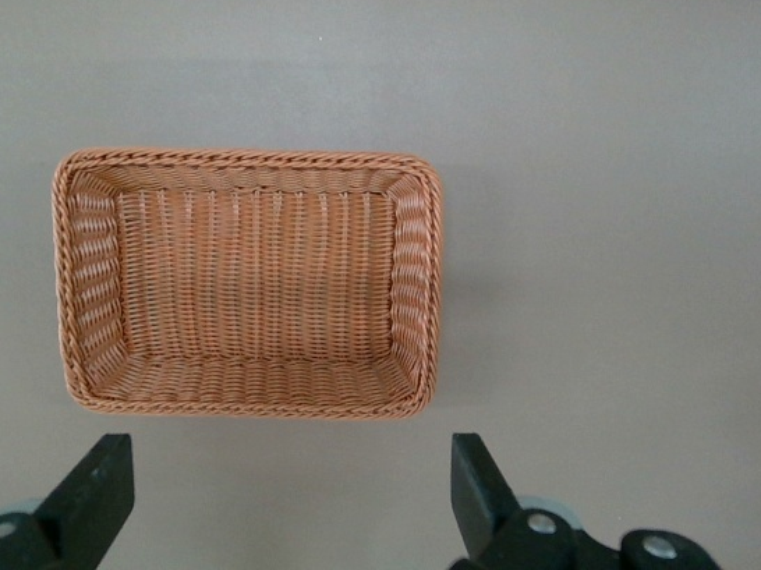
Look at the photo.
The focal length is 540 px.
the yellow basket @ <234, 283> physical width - 23.6 cm
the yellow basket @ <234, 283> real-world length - 33.6 cm
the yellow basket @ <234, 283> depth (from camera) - 53.5 cm
